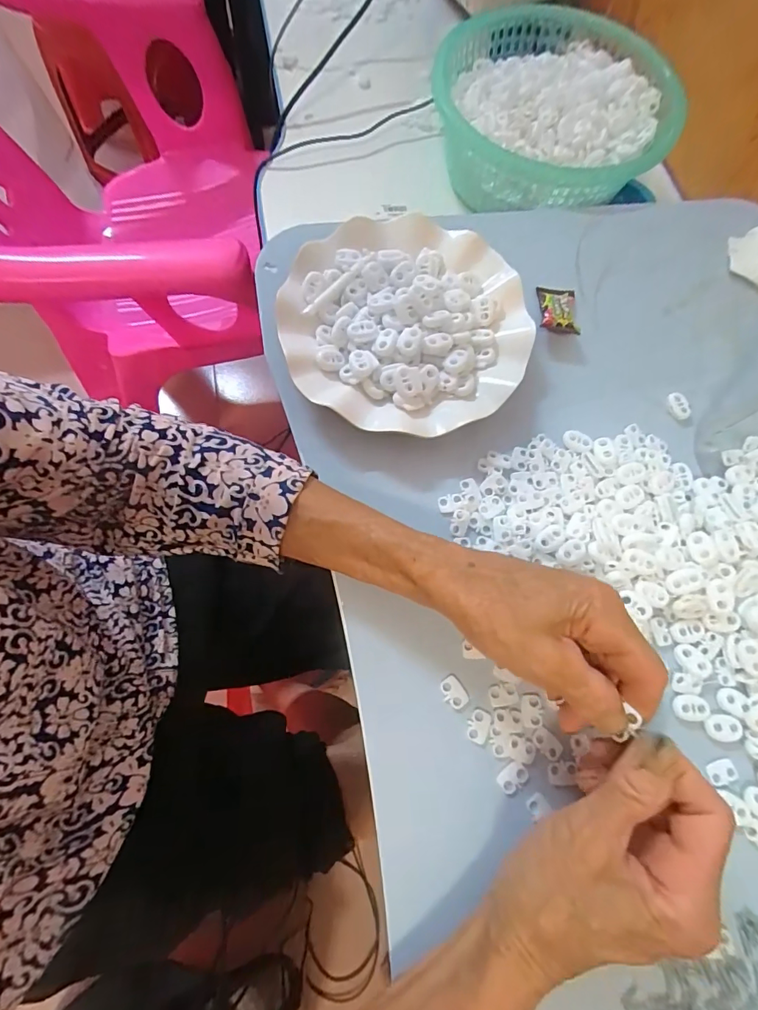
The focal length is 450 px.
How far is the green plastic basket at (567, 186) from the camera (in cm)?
44.7
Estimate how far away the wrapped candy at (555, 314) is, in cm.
36.1
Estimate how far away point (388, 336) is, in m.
0.32
